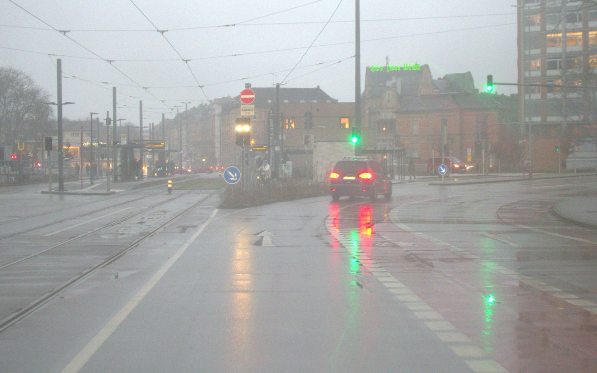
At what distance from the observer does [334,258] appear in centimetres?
3703

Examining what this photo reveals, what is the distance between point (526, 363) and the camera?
27.2 ft

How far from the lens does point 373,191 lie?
4288 centimetres

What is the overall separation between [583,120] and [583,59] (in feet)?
4.33

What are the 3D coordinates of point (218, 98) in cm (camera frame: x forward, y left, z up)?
(4132, 305, 325)

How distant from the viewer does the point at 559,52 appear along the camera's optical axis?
23.0 metres

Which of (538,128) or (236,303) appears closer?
(538,128)

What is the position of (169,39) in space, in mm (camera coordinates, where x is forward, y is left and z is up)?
(40904, 4885, 5451)

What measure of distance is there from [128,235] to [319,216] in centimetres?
660

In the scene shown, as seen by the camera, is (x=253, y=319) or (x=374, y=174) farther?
(x=374, y=174)

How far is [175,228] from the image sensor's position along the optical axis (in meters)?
36.9

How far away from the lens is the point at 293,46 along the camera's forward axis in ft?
135

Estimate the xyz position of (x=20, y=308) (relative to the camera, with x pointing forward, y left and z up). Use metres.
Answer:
(11.20, 2.90, -1.31)

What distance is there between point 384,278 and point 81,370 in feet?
23.4

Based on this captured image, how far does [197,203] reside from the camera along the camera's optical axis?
37.0 m

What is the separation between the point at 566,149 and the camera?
23.2 metres

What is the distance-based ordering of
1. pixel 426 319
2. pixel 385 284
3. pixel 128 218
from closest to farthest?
pixel 426 319, pixel 385 284, pixel 128 218

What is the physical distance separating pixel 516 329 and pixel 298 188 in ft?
88.9

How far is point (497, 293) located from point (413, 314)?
215cm

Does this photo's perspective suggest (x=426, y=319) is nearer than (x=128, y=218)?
Yes

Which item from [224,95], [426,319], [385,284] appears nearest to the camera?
[426,319]

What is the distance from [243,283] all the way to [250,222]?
213 cm

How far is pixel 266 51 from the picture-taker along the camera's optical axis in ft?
135
